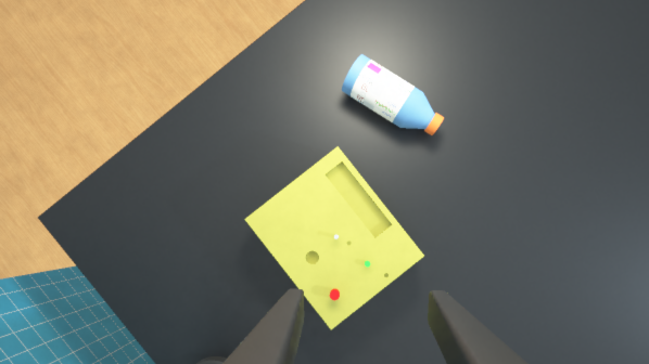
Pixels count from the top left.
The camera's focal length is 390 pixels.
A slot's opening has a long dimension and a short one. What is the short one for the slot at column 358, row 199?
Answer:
About 2.9 cm.
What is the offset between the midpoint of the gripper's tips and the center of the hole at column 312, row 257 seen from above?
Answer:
About 5.6 cm.
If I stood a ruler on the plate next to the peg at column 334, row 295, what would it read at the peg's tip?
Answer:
About 1.2 cm.
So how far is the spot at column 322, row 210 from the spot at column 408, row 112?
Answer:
About 17.8 cm.
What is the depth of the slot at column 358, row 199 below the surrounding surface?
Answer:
About 0.8 cm.
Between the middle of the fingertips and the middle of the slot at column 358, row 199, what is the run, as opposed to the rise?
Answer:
About 6.3 cm.
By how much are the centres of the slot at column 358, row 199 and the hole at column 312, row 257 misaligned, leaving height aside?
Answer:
About 9.8 cm.
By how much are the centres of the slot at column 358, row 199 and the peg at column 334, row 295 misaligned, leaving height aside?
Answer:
About 12.7 cm.
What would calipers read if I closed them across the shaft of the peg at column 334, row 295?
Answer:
About 1.3 cm.
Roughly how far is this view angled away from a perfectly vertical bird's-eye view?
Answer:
About 6 deg.
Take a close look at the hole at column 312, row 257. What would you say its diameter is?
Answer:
About 1.8 cm.
